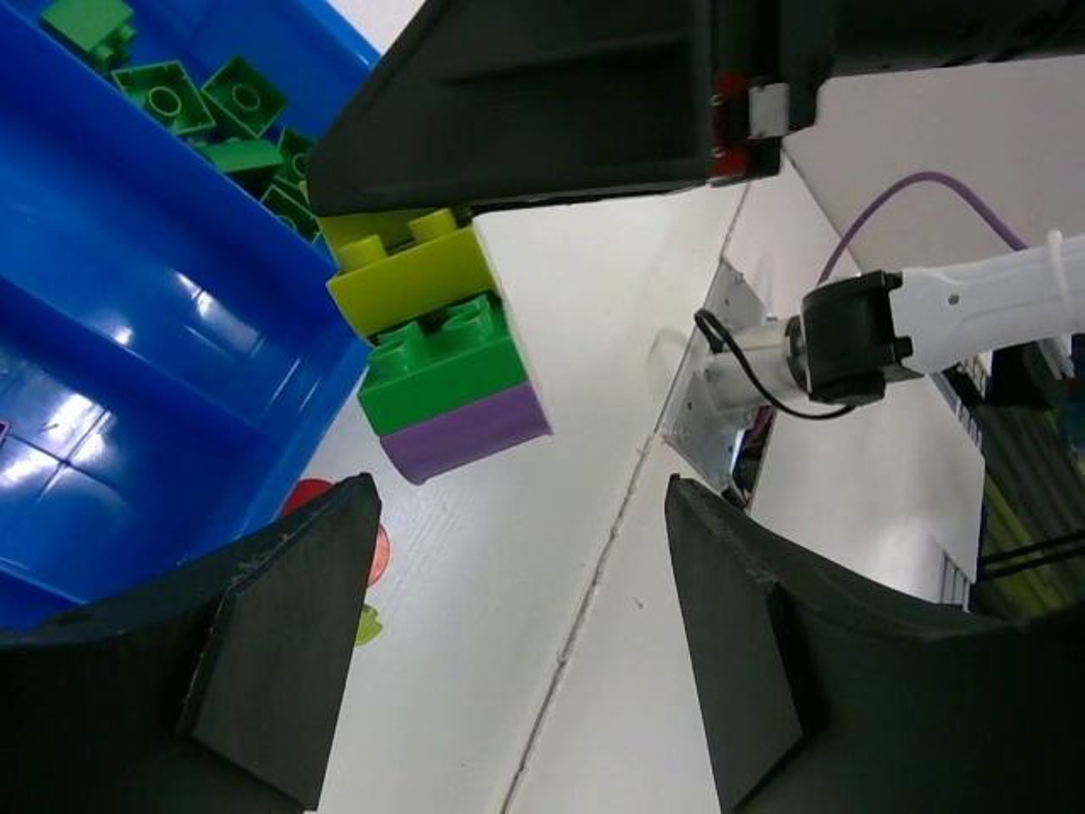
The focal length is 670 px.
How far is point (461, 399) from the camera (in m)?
0.13
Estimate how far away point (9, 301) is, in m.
0.24
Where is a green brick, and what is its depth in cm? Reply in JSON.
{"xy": [453, 356], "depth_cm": 12.5}
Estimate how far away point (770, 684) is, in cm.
8.2
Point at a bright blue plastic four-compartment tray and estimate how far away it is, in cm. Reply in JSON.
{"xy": [182, 360], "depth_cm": 30.6}
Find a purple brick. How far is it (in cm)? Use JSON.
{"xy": [506, 419], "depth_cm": 13.2}
